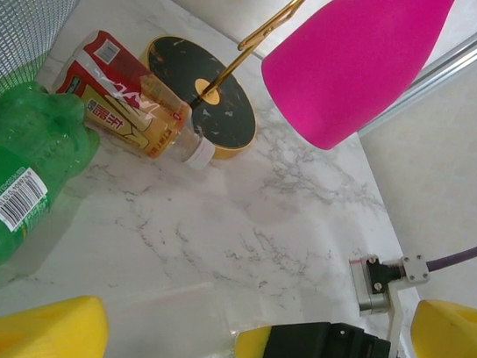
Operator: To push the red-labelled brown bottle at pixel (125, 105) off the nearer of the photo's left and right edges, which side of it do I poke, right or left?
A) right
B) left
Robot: A
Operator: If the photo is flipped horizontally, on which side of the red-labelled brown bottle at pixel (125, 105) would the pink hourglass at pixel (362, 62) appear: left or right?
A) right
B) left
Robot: B
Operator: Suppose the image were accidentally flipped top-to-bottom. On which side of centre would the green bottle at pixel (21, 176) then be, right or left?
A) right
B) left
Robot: B
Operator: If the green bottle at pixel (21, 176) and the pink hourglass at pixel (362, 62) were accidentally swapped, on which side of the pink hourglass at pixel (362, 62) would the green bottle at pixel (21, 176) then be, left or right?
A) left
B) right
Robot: B
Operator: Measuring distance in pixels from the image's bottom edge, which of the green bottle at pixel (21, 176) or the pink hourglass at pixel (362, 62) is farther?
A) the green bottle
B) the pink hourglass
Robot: B
